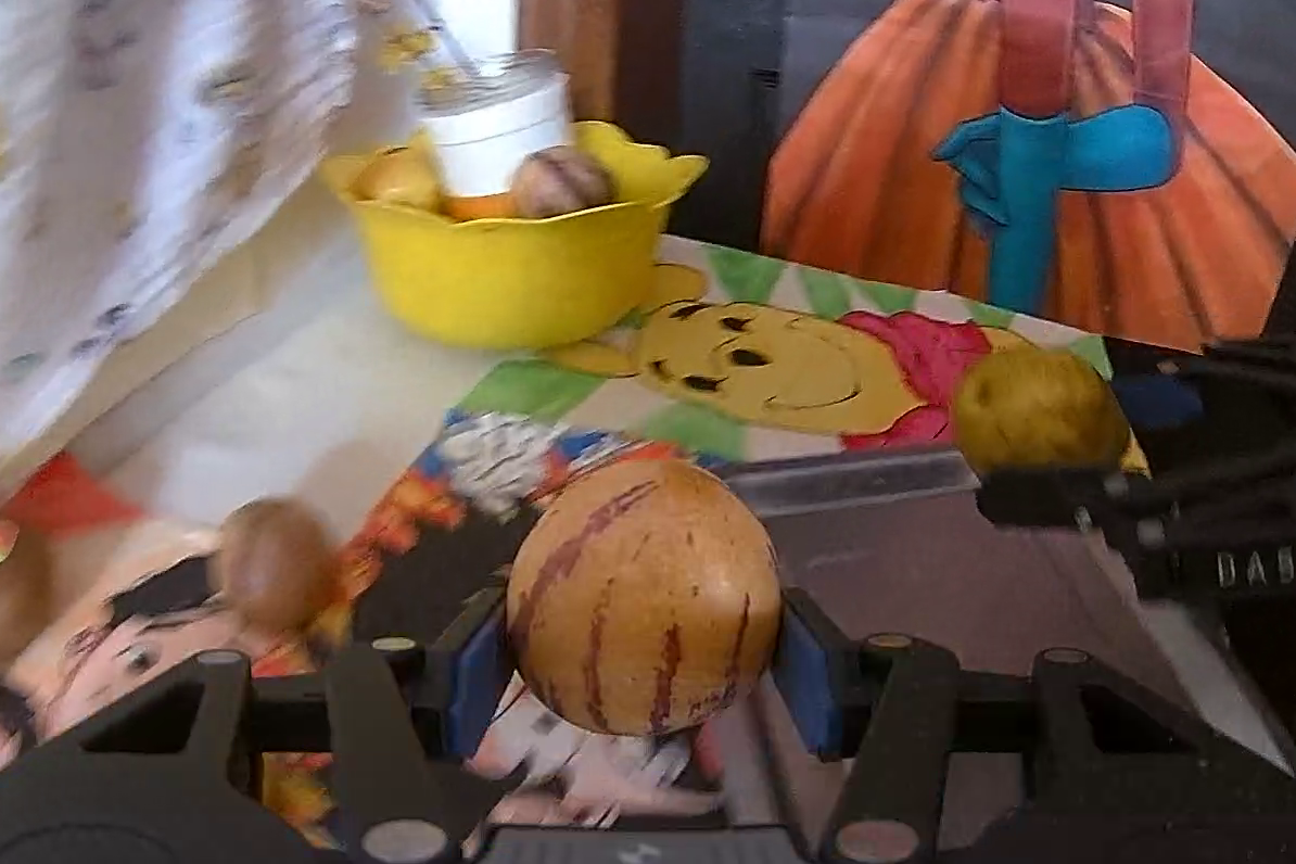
Shifting my gaze from the striped fruit at <643, 592> to the brown fruit at <275, 568> in this shot, do my eyes move right or left?
left
If the striped fruit at <643, 592> is struck on the side facing toward the brown fruit at <275, 568>, which way does it get knocked from the camera's view, right or left?
right
If the striped fruit at <643, 592> were put where the brown fruit at <275, 568> is and the brown fruit at <275, 568> where the striped fruit at <643, 592> is, would the brown fruit at <275, 568> be moving away from the camera?
no
